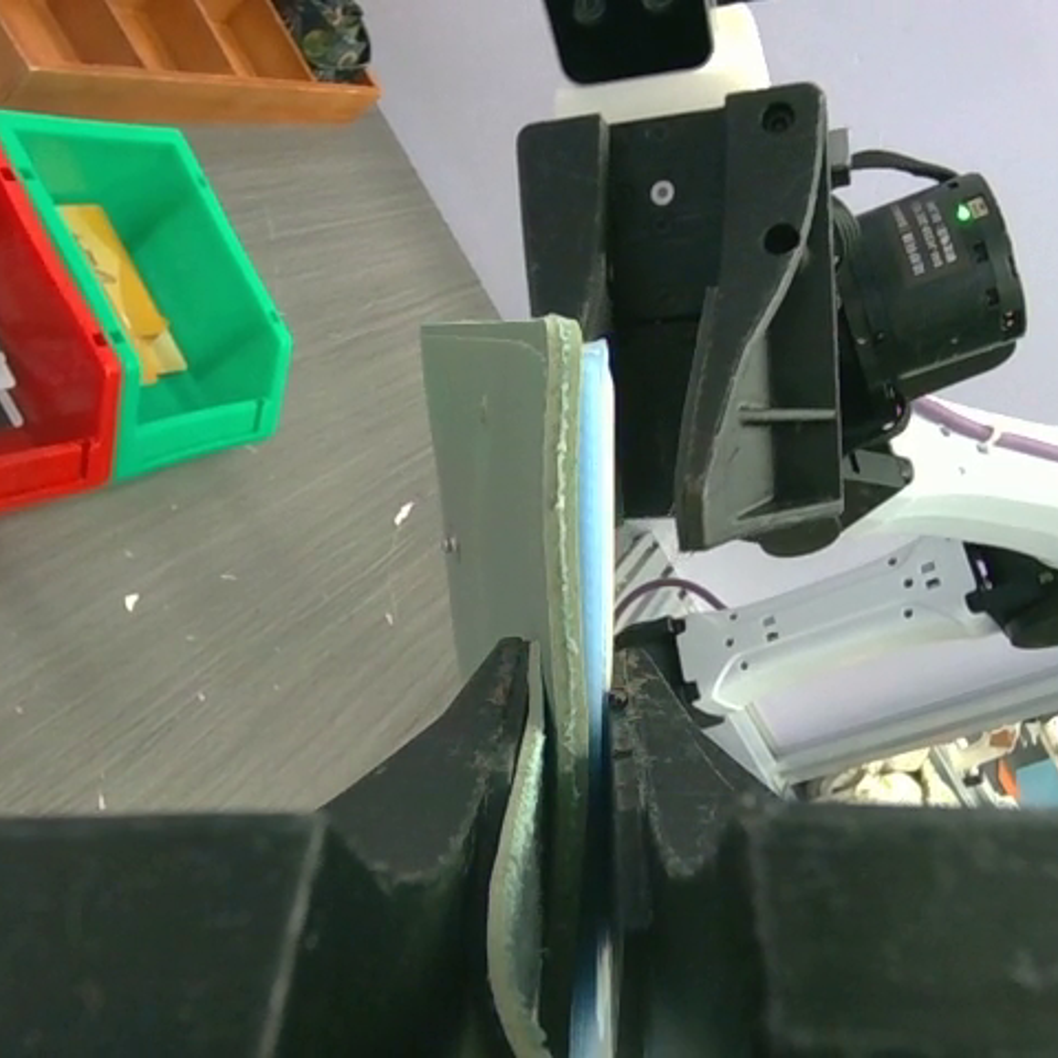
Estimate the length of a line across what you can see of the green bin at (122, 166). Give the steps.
Physical size ≈ 18.5 cm
Edges: (101, 121), (216, 450)
Apparent size = √((216 - 101)² + (450 - 121)²) = 349 px
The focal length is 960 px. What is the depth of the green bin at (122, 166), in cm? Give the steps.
Distance = focal length · physical size / apparent size = 960 · 18.5 / 349 = 50.9 cm
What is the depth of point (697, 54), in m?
0.242
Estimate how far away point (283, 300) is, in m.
0.689
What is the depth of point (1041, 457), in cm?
44.2
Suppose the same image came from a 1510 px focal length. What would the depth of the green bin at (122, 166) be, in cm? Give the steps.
Distance = focal length · physical size / apparent size = 1510 · 18.5 / 349 = 80.0 cm
